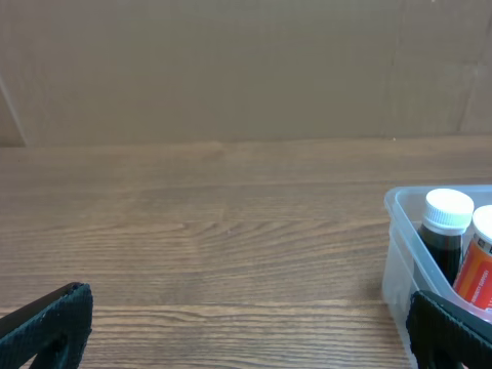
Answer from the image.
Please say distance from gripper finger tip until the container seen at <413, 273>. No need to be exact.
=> approx. 18 cm
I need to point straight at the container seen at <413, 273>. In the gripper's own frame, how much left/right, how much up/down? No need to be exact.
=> right 11 cm, down 8 cm
